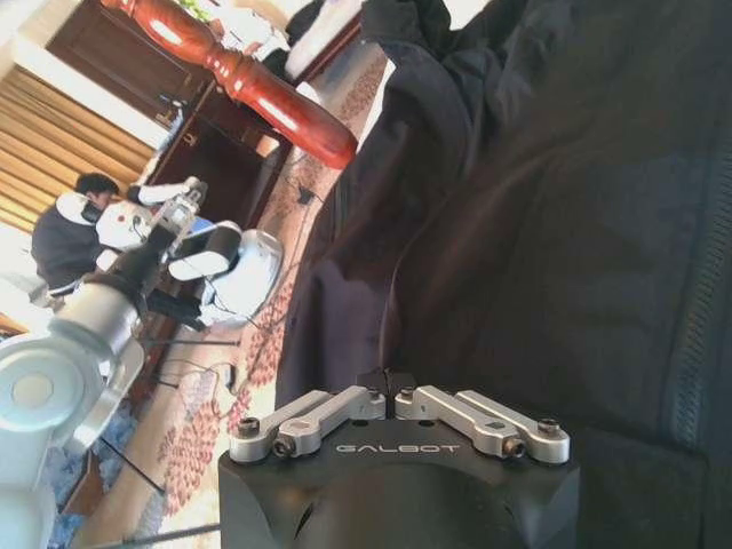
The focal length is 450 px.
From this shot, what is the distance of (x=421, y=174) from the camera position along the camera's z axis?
0.466 meters

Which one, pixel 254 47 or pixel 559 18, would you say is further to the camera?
pixel 254 47

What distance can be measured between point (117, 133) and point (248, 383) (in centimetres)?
406.9

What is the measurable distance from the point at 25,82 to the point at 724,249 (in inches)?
228.35

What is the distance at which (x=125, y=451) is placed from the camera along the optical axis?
326.7 cm

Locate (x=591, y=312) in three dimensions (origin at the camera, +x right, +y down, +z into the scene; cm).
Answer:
(14.4, 2.2, 27.7)

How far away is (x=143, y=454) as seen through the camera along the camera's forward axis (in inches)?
113.65

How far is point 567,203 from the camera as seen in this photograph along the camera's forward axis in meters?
0.335

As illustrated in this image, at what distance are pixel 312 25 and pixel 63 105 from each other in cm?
291.9

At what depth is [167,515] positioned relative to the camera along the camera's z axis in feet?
7.165

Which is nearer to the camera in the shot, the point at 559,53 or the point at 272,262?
the point at 559,53

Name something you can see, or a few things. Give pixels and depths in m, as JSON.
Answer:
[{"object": "coat", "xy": [539, 229], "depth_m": 0.340}]

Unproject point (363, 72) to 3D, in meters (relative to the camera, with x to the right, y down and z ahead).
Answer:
(0.020, -1.506, 3.266)

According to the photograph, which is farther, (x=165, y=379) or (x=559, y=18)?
(x=165, y=379)

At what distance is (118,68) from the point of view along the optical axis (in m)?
4.304

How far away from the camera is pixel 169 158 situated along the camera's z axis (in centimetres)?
309.5

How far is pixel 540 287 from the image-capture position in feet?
1.011

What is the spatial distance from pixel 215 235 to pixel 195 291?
0.873 metres
